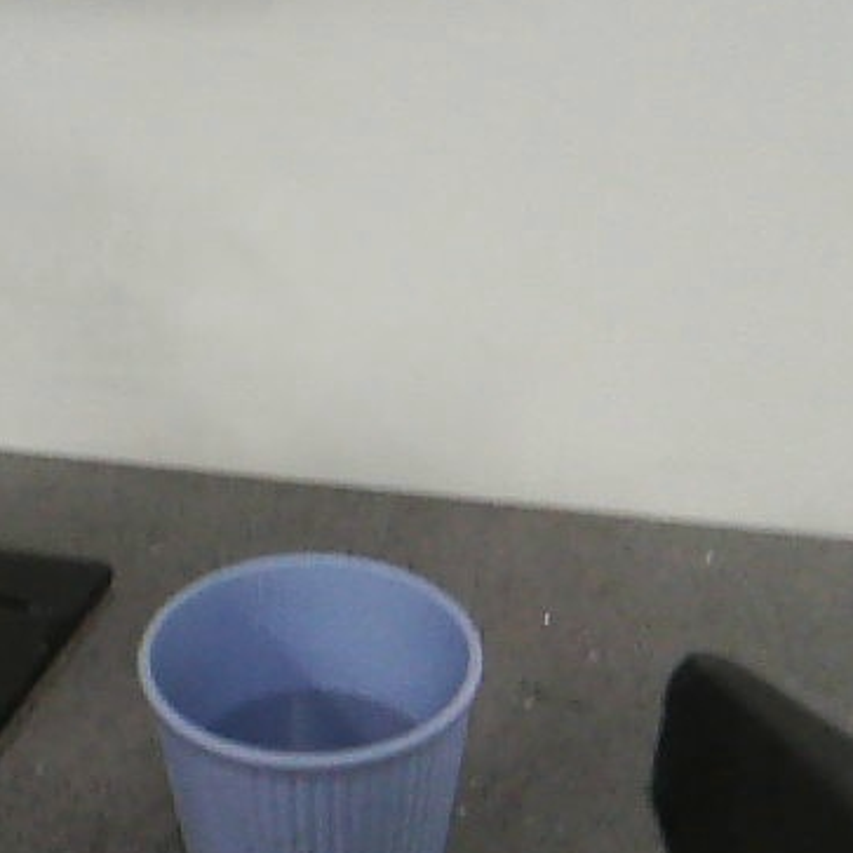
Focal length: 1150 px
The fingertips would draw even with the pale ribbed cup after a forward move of 108 millimetres.
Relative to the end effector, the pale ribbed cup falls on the right.
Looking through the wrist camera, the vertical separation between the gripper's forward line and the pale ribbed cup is 103 millimetres down.
